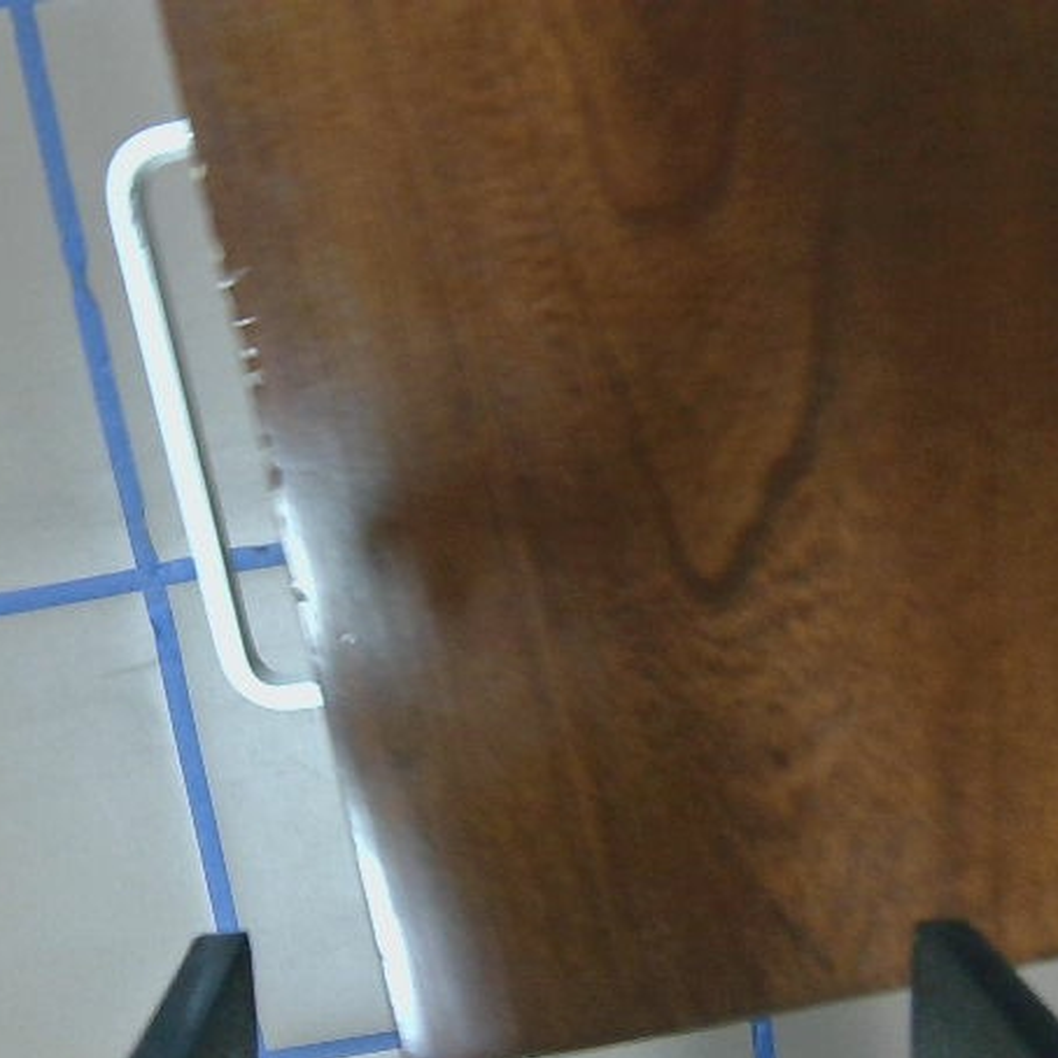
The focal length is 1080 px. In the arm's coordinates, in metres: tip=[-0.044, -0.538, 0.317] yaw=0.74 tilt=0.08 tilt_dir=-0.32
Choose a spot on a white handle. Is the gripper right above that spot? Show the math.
White handle: at (140, 164)
Going straight down, the gripper lands at: (523, 717)
Offset right in the image: about -0.107 m
Offset up in the image: about 0.147 m
Image right, in the arm's axes = (cos(yaw), sin(yaw)) = (cos(0.74), sin(0.74)) = (0.738, 0.674)
Image up, in the arm's axes = (-sin(yaw), cos(yaw)) = (-0.674, 0.738)
Move = offset right * image right + offset up * image up = -0.107 * (0.738, 0.674) + 0.147 * (-0.674, 0.738) = (-0.178, 0.036) m
New position = tip + move = (-0.044, -0.538) + (-0.178, 0.036) = (-0.222, -0.502) m
Length of the move = sqrt((-0.178)^2 + 0.036^2) = 0.182 m
Lined up (within 0.02 m)? 0.182 >= 0.02, so no
